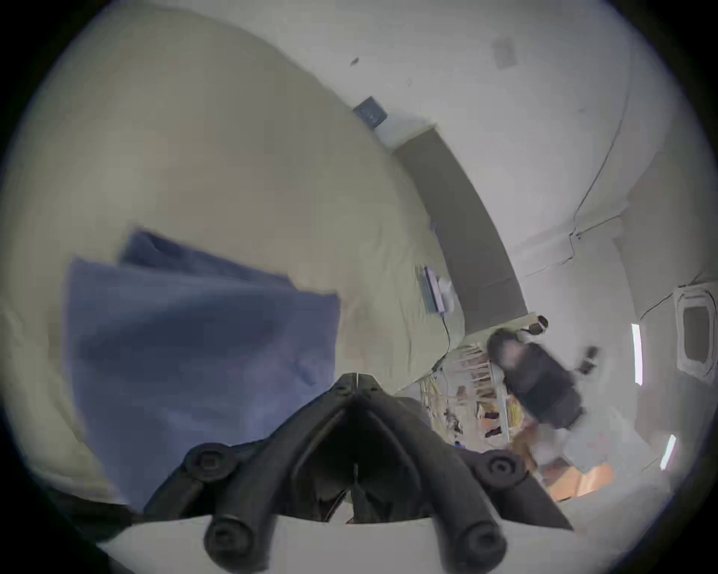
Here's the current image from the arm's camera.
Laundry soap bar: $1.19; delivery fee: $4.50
For this photo, is the spot at [386, 171] or the spot at [308, 296] closer to the camera? -> spot at [308, 296]
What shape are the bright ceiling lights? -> They look like long, thin strips.
Of the spot at [476, 255] and the spot at [393, 386], which is a longer way from the camera? -> spot at [476, 255]
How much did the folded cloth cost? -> The photo can't show that.
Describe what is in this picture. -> A wide, tilted view from a gripper shows a blue cloth on a pale, cream-coloured surface, with a white-walled room and a blurry person in dark clothing in the background.
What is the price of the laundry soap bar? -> $1.19
Check whether the distance from the camera to the blue shirt @ [193, 341] is below 9 cm. (yes/no) -> No.
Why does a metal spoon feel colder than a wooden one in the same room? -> Metal conducts heat away from your hand faster than wood does.
